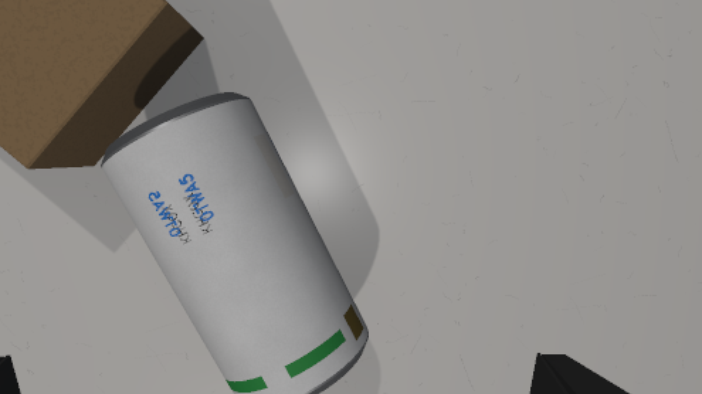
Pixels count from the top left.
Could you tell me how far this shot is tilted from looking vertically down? 6°
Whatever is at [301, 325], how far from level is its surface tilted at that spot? 24°
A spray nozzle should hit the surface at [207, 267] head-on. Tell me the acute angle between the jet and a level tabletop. 78°
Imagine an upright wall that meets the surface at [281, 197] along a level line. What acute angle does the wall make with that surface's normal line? 59°
